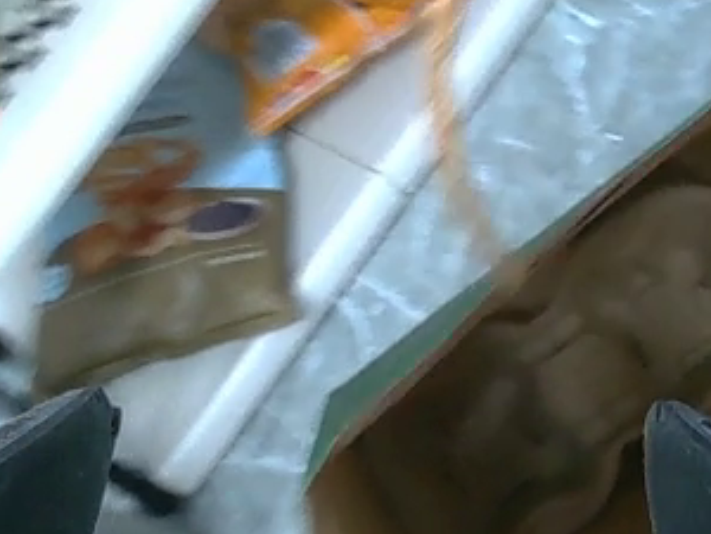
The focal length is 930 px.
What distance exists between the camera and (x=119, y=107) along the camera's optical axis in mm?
415

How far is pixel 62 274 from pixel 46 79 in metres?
0.209

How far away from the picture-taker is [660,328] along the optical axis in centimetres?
41.9

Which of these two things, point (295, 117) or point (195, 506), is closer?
point (195, 506)

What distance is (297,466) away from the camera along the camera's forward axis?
551mm

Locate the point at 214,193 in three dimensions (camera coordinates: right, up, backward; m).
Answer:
(-0.087, 0.045, -0.586)

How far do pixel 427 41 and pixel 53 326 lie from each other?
30.1cm

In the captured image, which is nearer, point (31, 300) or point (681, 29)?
point (681, 29)

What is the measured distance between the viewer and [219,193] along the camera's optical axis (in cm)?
58.5

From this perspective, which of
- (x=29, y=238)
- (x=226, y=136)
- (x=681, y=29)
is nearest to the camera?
(x=29, y=238)

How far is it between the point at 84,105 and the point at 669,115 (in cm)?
32.5

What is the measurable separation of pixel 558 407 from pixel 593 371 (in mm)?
23

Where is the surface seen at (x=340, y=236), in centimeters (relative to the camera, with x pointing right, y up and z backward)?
(-0.9, 1.9, -57.7)

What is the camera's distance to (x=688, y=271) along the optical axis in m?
0.413

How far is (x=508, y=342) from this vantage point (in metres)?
0.440

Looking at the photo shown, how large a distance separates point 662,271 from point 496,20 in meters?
0.241

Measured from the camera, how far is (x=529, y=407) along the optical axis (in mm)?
433

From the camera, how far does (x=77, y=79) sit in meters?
0.416

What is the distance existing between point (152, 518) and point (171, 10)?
28.8 centimetres

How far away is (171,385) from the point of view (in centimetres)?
58.1

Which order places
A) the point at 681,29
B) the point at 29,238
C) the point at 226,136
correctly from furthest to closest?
1. the point at 226,136
2. the point at 681,29
3. the point at 29,238

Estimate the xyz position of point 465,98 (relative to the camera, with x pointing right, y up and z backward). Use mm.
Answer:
(71, 107, -594)
